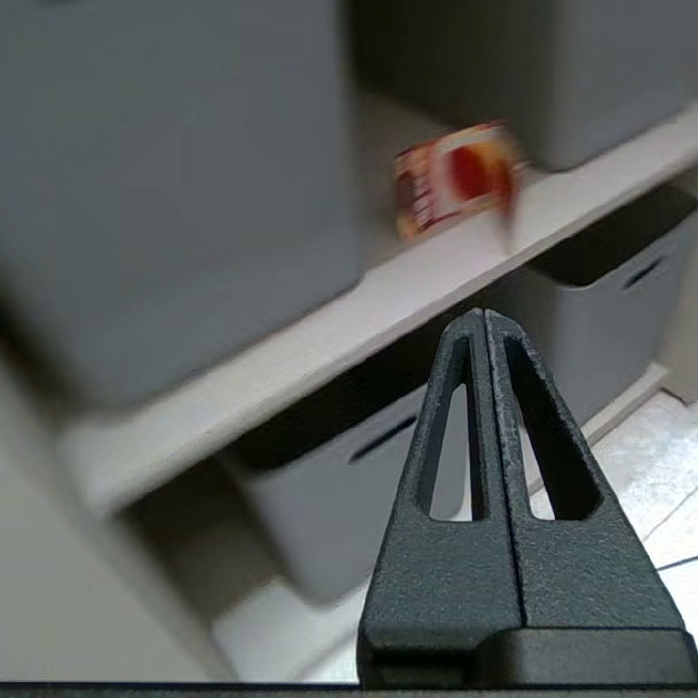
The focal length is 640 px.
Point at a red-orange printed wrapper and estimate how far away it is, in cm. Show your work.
Pixel: (456, 182)
Endpoints: (448, 135), (461, 219)
Size in the image = sqrt((461 - 448)^2 + (219 - 135)^2) = 85 px
True size: about 8.0 cm
Distance = focal length * true size / size in the image = 640 * 8.0 / 85 = 60.2 cm
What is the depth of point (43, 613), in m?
0.40
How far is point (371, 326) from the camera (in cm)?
49.9
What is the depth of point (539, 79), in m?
0.58
